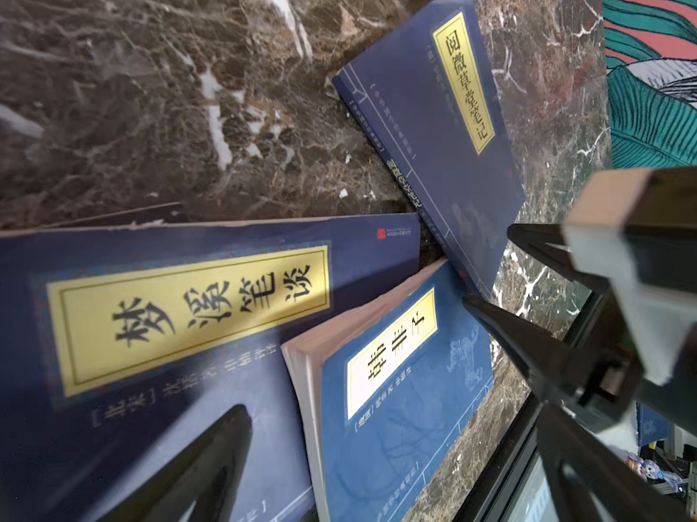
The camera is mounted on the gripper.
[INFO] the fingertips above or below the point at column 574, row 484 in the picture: Above.
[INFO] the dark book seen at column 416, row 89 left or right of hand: Right.
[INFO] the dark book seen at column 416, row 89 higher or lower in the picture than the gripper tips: Higher.
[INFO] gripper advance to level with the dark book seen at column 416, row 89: 0.160 metres.
